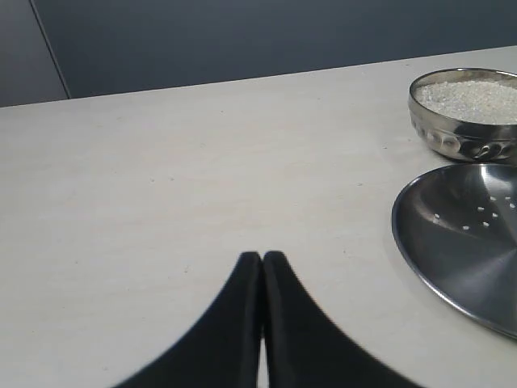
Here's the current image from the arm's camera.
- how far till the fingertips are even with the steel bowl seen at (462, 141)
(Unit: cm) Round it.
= 28
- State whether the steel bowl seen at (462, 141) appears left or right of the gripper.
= right
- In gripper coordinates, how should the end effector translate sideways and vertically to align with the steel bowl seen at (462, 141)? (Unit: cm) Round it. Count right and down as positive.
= (20, 3)
